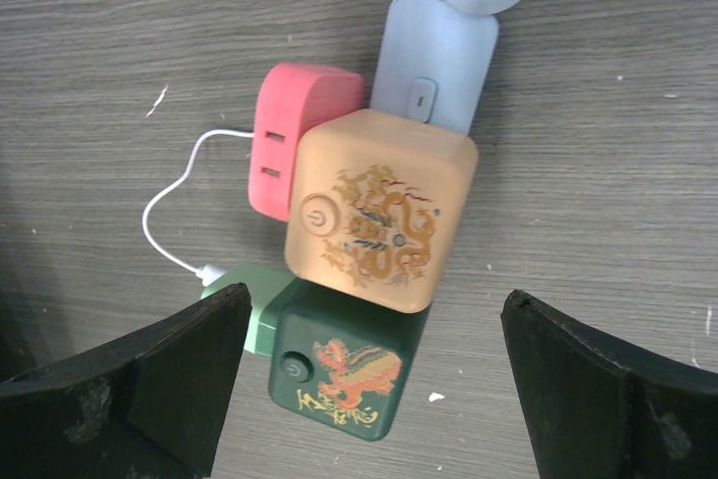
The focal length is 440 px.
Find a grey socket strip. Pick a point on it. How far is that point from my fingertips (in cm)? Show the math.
Where the fingertips would meet: pixel (374, 299), depth ~ 14.9 cm
Grey socket strip: pixel (434, 51), depth ~ 17.0 cm
Forward = object depth - fingertip depth = 17.0 - 14.9 = 2.1 cm
Right of the fingertips ~ 2.3 cm
Down from the fingertips ~ -9.5 cm
Distance = sqrt(forward**2 + right**2 + down**2) = sqrt(2.1**2 + 2.3**2 + (-9.5)**2) = 10.0 cm
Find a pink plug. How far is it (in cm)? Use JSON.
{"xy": [295, 136], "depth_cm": 14.4}
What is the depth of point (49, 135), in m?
0.274
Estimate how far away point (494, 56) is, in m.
0.191
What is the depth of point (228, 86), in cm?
22.9
